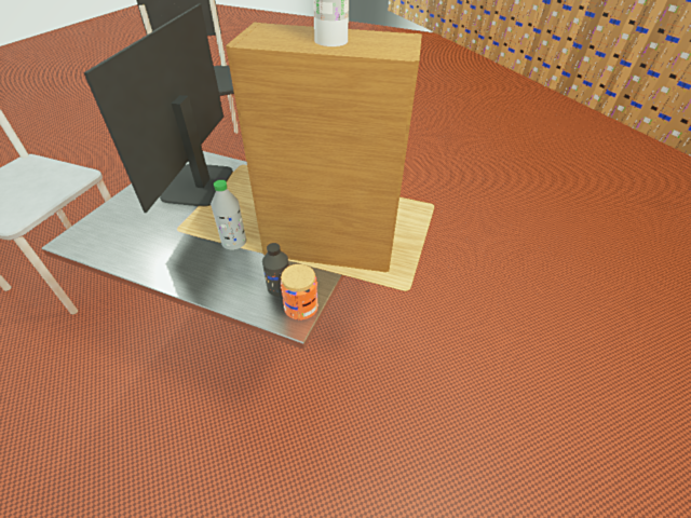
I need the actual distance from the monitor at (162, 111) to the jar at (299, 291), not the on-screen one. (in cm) 62.2 centimeters.
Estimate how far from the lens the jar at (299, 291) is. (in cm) 83.7 centimeters.
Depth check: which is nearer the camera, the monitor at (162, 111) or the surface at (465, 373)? The monitor at (162, 111).
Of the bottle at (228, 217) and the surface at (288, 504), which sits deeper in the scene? The surface at (288, 504).
